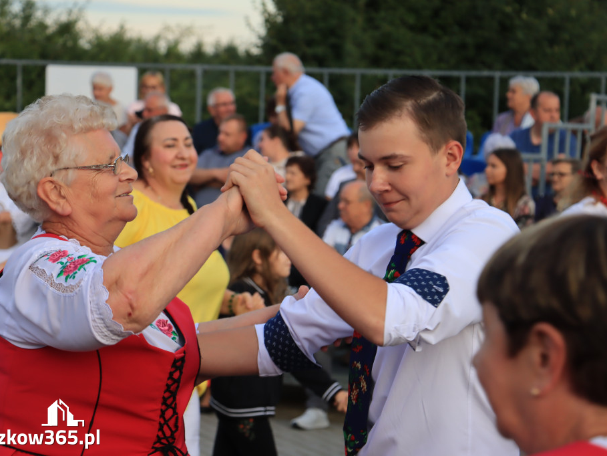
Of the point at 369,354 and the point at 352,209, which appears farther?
the point at 352,209

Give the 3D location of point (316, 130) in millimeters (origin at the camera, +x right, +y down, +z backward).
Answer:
(148, -1085, -8494)

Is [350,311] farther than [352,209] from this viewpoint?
No

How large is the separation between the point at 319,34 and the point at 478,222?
19540mm

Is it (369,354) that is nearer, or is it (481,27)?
(369,354)

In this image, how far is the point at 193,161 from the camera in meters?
4.47

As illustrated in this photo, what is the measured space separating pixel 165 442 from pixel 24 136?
961mm

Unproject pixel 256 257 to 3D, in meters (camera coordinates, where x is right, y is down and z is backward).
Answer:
(-0.32, 0.19, -5.13)

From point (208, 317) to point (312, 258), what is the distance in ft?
7.93

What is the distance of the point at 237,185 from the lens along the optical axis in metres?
2.15

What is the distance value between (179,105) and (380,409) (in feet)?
63.0

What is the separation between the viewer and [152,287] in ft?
5.98

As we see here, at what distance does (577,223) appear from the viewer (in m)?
1.16

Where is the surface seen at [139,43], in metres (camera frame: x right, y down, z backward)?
(-5.97, -6.69, -27.76)

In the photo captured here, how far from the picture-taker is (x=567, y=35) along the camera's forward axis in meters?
19.6

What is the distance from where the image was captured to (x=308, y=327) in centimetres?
236

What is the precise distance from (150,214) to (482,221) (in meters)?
2.45

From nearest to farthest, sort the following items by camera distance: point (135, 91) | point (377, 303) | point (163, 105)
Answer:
point (377, 303) < point (163, 105) < point (135, 91)

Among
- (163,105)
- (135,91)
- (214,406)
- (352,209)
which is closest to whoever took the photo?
(214,406)

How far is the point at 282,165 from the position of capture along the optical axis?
7.72 metres

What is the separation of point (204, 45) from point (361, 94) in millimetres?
16719

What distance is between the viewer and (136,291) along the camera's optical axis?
1.81 m

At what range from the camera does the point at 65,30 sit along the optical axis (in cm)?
2257
